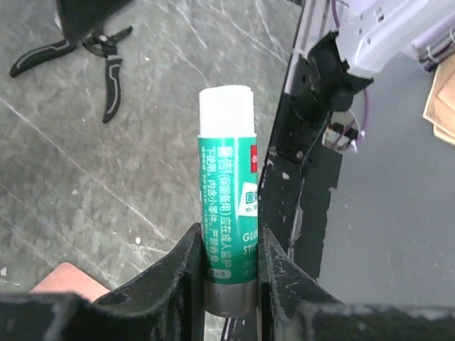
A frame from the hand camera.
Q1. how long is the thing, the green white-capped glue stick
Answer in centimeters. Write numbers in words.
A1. Seven centimetres.

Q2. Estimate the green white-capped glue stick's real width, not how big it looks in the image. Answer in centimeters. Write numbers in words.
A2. Two centimetres.

